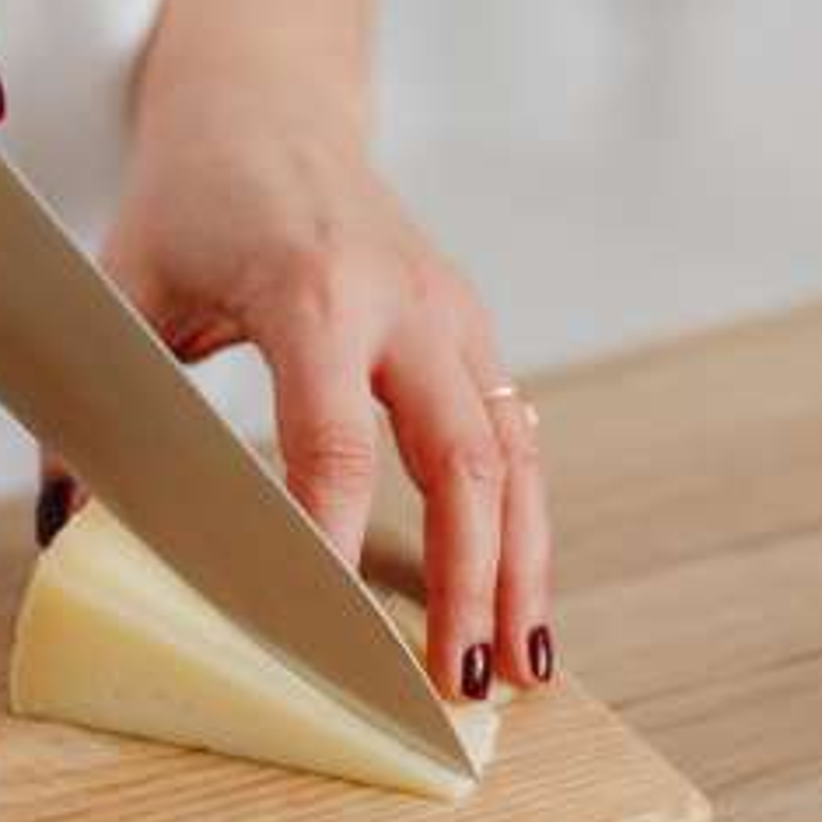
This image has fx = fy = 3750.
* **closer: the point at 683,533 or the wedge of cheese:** The wedge of cheese
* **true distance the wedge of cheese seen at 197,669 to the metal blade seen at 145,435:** 5.7 centimeters
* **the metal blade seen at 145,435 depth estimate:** 85.8 centimeters
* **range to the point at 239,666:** 84.2 centimeters
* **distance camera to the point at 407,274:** 92.4 centimeters
